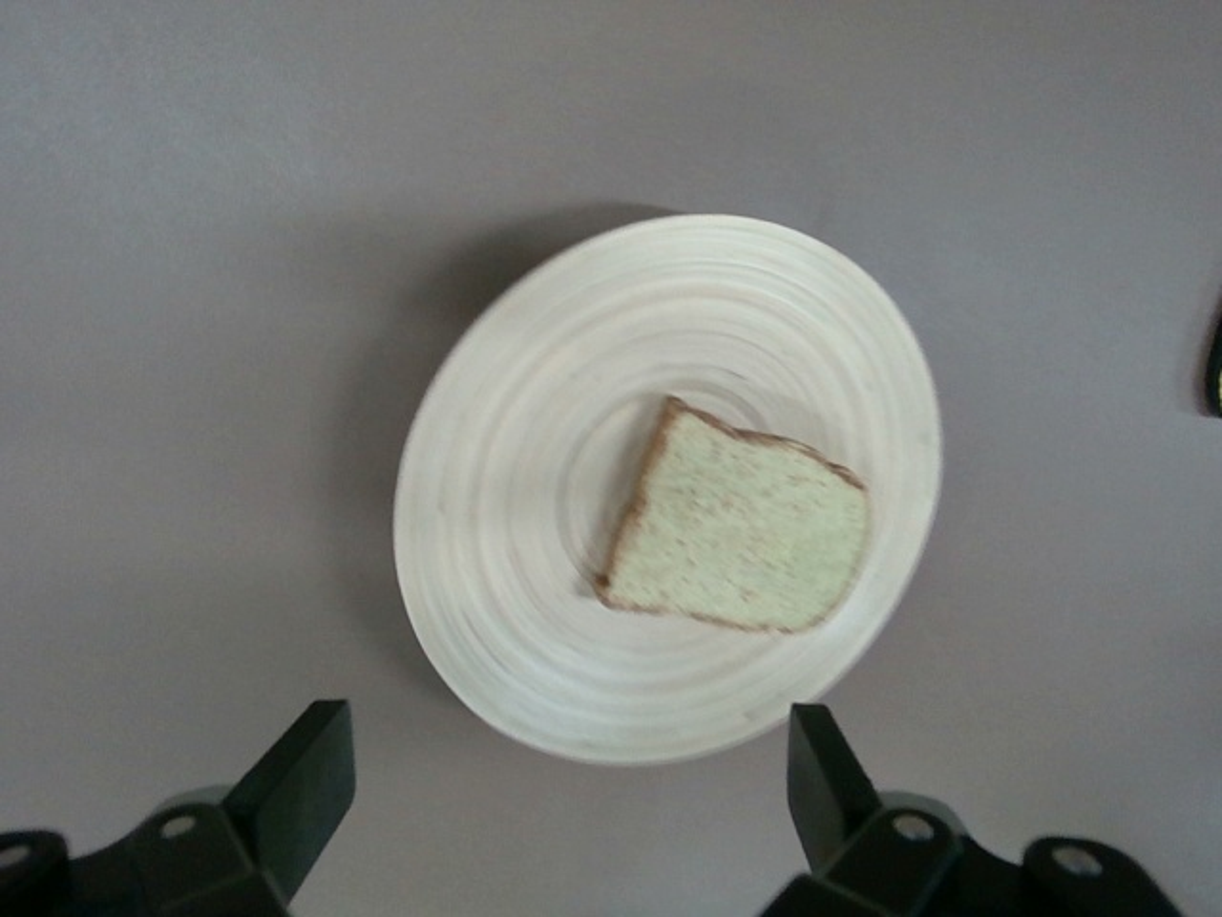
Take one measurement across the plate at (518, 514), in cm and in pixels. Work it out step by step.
Real size ≈ 30.1 cm
Opposite edges: (427, 653), (908, 325)
Size in pixels = √((908 − 427)² + (653 − 325)²) = 582 px
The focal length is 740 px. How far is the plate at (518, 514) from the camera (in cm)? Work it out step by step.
Distance = focal length × real size ÷ size in pixels = 740 × 30.1 ÷ 582 = 38.3 cm
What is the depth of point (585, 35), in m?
0.34
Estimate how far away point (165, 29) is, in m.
0.29
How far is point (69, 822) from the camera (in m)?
0.37
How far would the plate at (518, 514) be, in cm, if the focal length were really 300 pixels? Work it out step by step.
Distance = focal length × real size ÷ size in pixels = 300 × 30.1 ÷ 582 = 15.5 cm
